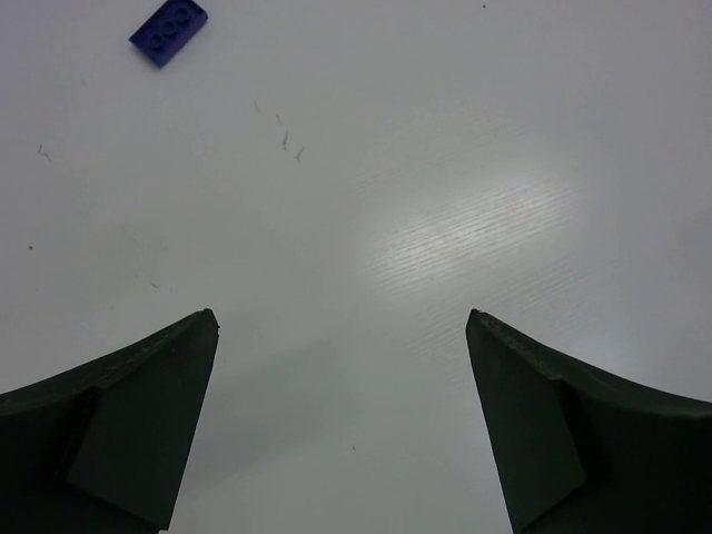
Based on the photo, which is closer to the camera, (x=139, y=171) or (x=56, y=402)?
(x=56, y=402)

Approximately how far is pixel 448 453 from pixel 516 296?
0.151 meters

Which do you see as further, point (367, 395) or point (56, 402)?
point (367, 395)

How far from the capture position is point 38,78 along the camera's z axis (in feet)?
1.235

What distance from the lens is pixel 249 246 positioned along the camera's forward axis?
0.378m

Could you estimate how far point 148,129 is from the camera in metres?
0.379

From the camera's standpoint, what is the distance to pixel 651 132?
0.410 metres

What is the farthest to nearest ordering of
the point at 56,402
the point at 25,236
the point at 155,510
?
the point at 25,236, the point at 155,510, the point at 56,402

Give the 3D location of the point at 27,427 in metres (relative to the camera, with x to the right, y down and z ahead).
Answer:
(-0.051, 0.024, 0.066)

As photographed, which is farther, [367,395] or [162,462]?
[367,395]

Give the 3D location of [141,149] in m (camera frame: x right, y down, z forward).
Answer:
(-0.190, -0.103, 0.377)

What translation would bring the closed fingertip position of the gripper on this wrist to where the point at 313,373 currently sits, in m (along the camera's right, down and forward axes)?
(-0.034, 0.072, 0.225)

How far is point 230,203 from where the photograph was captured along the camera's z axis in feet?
1.245

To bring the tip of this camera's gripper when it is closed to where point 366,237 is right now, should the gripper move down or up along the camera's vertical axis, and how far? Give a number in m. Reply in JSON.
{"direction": "up", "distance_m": 0.045}

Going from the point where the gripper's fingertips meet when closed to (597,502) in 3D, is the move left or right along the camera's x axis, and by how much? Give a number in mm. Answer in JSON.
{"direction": "right", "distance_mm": 46}

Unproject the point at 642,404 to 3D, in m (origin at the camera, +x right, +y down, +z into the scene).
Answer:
(0.044, 0.021, 0.067)

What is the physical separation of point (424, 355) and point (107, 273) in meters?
0.281

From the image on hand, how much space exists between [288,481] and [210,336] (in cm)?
27.1

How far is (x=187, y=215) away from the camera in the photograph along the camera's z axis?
0.376 meters

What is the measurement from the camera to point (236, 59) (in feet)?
1.275

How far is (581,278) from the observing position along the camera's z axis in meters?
0.397

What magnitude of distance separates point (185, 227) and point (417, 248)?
0.203 m

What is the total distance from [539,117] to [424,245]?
0.163m

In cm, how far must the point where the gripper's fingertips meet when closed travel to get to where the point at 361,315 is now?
23.3

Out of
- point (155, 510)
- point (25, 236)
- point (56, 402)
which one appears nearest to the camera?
point (56, 402)

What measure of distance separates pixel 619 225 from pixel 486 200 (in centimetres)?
12.8

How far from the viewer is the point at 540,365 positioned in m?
0.094
